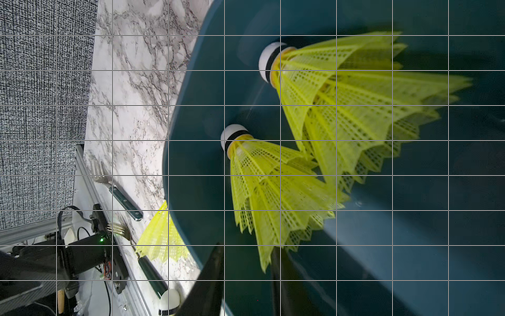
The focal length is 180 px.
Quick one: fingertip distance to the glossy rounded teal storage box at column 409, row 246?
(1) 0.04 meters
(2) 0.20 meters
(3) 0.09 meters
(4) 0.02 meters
3
